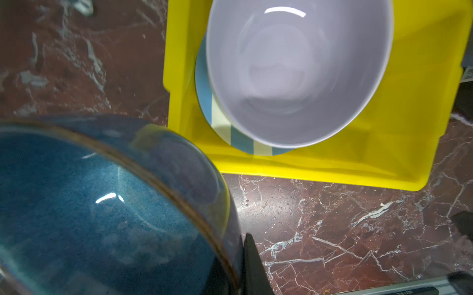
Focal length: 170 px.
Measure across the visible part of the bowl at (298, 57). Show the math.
Physical span: about 14.8 cm
Edge pixels: (208, 74), (383, 74)
Apparent span = 383 - 208 = 175 px
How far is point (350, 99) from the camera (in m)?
0.158
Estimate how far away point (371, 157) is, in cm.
31.6
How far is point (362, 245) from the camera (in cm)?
36.9
